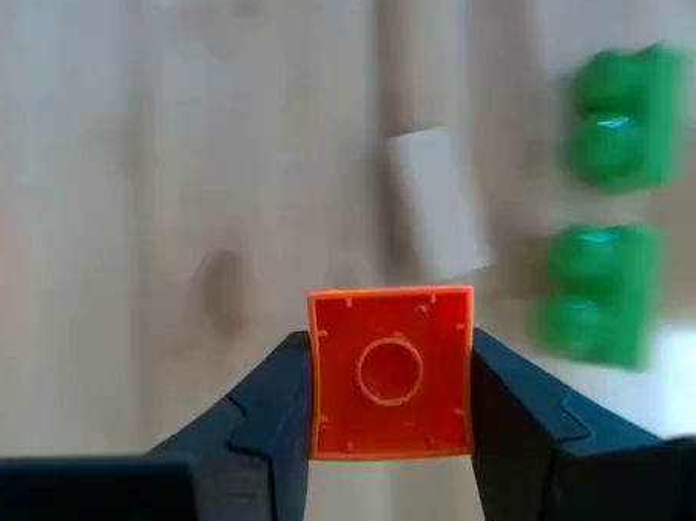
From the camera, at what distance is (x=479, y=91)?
237mm

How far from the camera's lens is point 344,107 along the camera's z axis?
212 mm

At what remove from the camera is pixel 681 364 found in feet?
0.898

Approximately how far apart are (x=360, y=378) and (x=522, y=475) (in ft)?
0.106

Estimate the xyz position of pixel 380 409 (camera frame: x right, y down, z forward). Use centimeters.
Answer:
(0.6, 2.7, 9.2)

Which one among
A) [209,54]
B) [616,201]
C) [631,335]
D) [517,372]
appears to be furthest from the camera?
[616,201]

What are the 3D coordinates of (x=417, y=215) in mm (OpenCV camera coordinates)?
(28, -19, 207)

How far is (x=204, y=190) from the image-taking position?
18.8 cm

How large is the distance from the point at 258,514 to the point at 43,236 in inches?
5.80

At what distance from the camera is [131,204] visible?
17.8 cm

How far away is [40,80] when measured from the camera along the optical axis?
0.559 feet

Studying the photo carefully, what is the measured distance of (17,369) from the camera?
0.161 meters

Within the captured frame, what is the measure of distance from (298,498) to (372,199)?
146 mm

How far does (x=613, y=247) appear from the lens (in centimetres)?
22.3

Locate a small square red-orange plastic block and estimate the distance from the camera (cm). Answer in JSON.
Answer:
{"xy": [391, 369], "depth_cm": 9.2}

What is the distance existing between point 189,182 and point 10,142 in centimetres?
6.0

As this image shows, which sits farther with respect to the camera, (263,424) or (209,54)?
(209,54)

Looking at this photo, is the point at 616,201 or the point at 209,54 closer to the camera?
the point at 209,54
